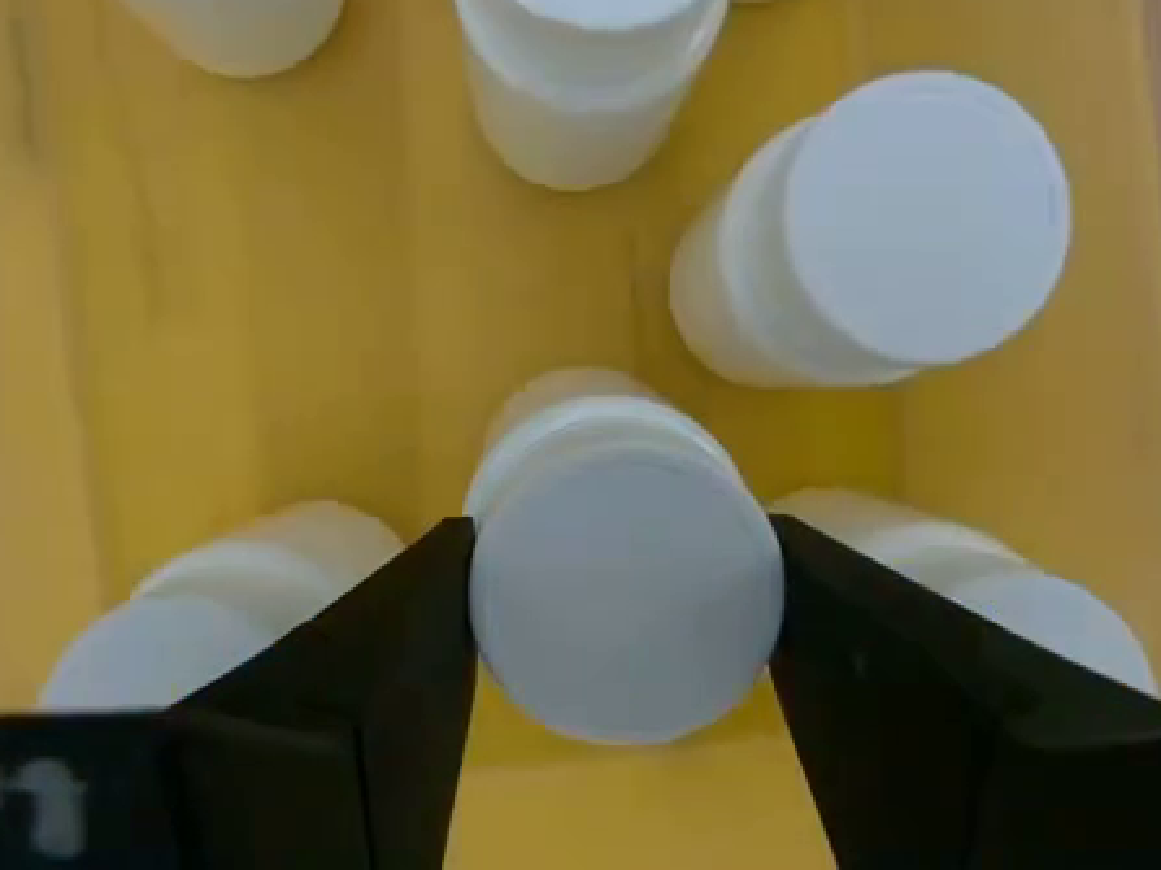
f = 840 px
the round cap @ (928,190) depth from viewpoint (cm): 9.9
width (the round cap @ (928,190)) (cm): 3.4
